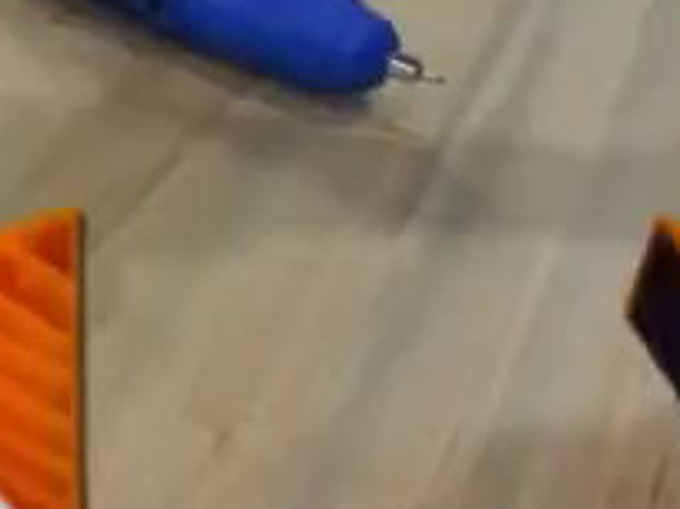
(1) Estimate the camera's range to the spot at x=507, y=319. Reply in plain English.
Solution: Its depth is about 46.4 centimeters.
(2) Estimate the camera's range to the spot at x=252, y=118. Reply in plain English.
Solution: Its depth is about 52.6 centimeters.
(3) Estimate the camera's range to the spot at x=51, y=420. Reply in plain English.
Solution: Its depth is about 14.9 centimeters.
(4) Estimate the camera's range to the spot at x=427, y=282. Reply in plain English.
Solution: Its depth is about 47.0 centimeters.
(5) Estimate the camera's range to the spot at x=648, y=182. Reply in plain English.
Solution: Its depth is about 56.6 centimeters.
